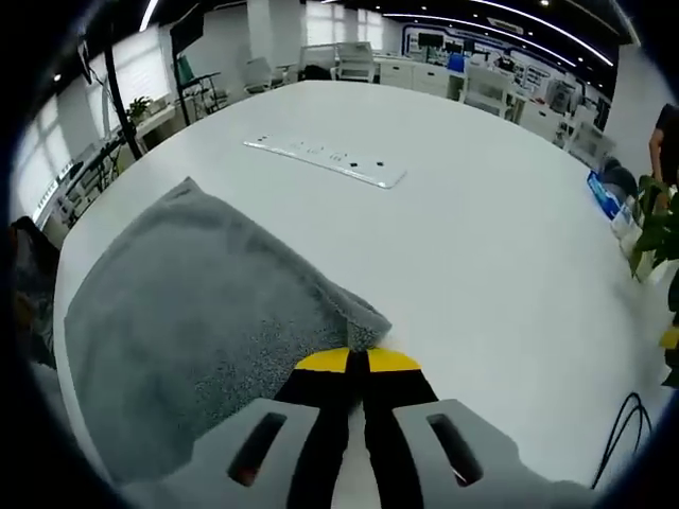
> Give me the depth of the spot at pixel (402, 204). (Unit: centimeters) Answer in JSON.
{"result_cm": 22.1}
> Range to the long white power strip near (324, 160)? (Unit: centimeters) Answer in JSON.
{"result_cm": 28.1}
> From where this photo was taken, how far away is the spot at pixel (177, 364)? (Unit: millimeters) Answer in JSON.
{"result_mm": 107}
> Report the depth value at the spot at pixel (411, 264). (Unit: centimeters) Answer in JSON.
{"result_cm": 17.5}
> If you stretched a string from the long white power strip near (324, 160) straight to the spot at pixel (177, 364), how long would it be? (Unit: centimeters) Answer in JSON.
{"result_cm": 27.8}
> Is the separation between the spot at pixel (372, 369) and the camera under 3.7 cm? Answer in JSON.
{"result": false}
